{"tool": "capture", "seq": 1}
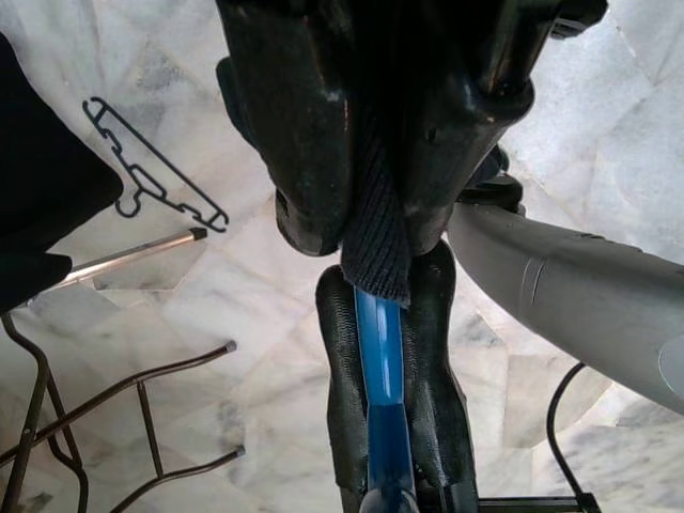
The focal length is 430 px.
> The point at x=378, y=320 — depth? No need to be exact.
9cm
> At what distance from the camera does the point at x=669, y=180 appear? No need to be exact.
82cm
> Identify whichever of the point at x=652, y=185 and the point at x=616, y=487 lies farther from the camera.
the point at x=616, y=487
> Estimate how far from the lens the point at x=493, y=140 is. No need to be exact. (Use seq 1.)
6cm
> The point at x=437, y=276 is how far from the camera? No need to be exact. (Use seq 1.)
10cm
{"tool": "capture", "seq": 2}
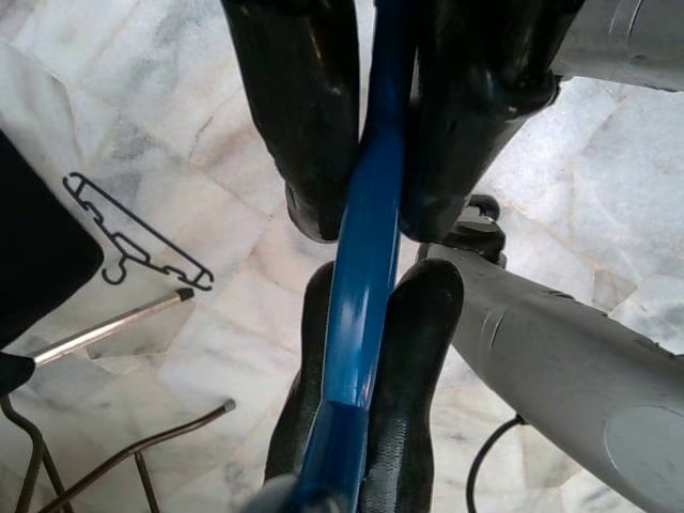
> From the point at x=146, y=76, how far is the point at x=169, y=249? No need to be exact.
34cm
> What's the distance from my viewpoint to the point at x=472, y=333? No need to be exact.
32cm
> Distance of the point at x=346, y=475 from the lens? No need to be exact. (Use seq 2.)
7cm
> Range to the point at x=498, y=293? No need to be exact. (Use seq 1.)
33cm
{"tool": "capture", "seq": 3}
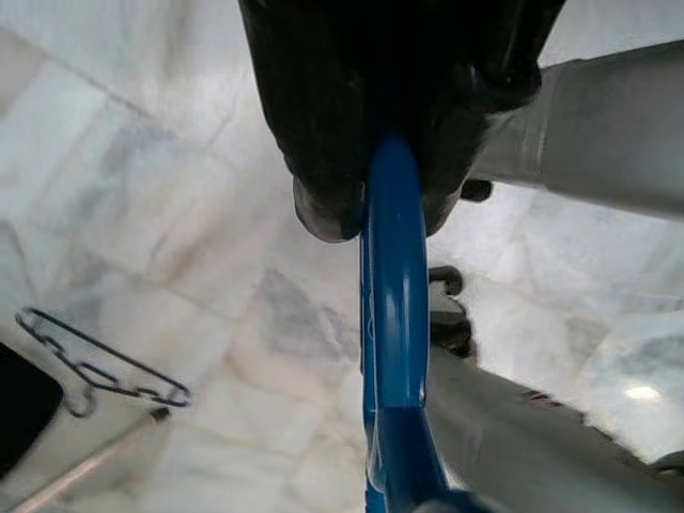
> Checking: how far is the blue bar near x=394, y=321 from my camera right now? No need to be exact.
7cm
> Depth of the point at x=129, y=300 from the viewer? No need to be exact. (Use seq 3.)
84cm
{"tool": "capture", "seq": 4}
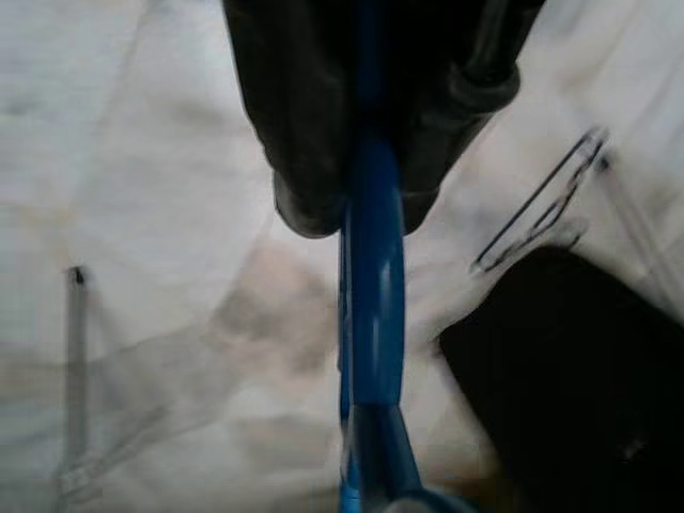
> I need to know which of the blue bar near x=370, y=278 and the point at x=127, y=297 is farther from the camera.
the point at x=127, y=297
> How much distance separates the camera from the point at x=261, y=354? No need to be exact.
97cm
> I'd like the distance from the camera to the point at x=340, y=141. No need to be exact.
7cm
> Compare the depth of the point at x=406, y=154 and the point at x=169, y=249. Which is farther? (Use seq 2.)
the point at x=169, y=249
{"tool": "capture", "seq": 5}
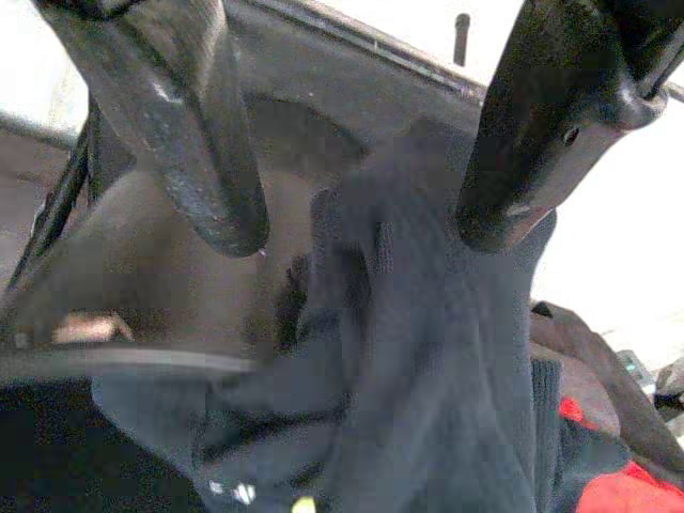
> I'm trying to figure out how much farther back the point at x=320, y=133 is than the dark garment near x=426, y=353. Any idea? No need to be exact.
33cm
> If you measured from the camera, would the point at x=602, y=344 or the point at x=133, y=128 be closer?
the point at x=133, y=128
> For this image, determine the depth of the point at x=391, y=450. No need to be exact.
12cm
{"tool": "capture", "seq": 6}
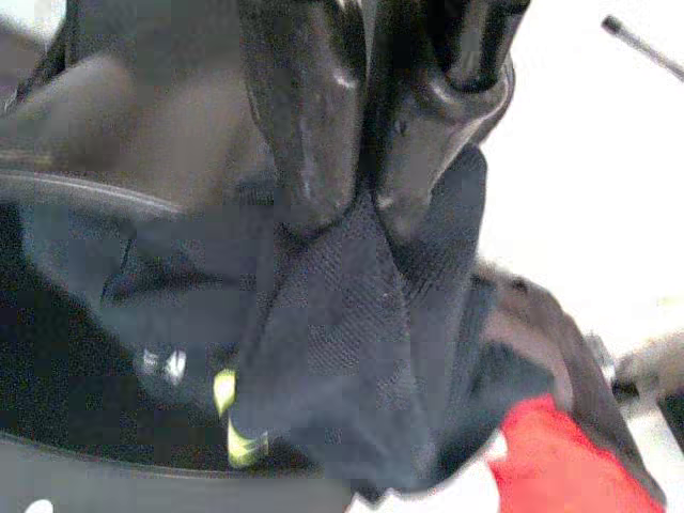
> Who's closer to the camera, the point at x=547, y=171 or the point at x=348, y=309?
the point at x=348, y=309
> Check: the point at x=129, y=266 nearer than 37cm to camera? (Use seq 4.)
no
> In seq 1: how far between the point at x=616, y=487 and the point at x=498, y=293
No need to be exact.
136cm
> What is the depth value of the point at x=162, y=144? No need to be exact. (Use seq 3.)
76cm
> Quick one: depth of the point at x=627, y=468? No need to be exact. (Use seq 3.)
24cm
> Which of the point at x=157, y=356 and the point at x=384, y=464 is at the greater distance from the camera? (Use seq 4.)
the point at x=157, y=356
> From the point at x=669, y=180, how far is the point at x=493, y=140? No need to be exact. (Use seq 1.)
99cm
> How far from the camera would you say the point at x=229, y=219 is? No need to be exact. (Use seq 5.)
8cm
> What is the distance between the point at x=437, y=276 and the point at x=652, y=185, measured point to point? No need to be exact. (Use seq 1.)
95cm
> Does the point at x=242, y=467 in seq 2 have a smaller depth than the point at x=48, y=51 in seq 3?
no
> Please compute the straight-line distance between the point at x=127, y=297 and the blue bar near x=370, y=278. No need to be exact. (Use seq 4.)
91cm
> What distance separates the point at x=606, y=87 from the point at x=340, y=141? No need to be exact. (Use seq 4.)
96cm
